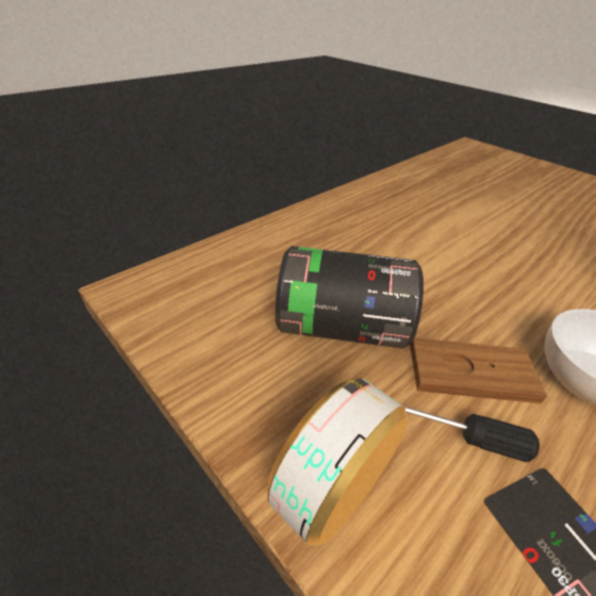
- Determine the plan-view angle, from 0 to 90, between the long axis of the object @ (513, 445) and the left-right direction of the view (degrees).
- 19°
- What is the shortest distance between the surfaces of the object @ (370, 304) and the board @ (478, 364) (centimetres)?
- 0.5 cm
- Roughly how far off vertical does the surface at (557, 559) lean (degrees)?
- 90°
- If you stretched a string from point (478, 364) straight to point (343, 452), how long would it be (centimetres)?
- 18.3 cm
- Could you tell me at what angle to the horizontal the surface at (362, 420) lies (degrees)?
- 1°
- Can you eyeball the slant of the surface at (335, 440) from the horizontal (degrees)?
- 20°
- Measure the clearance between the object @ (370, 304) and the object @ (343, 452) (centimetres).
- 6.4 cm
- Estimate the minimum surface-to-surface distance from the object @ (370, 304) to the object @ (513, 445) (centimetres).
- 4.3 cm
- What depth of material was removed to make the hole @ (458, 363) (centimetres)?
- 0.4 cm
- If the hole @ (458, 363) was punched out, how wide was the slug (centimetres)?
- 2.4 cm
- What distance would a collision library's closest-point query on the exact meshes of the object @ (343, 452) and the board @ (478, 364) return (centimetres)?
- 6.6 cm
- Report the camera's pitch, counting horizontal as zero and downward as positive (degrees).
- 41°
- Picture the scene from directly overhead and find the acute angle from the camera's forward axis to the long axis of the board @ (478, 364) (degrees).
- 86°
